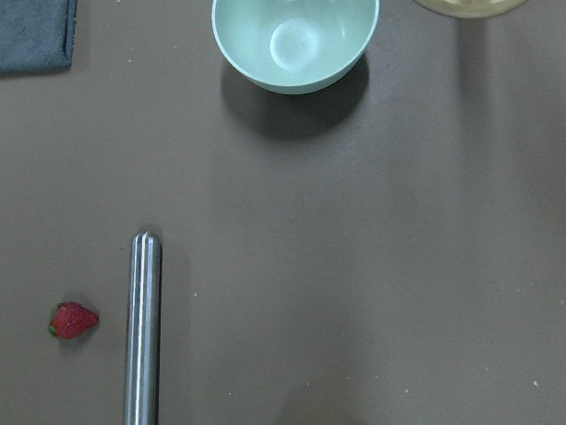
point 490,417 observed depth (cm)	32
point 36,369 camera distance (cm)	38
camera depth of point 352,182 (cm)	37
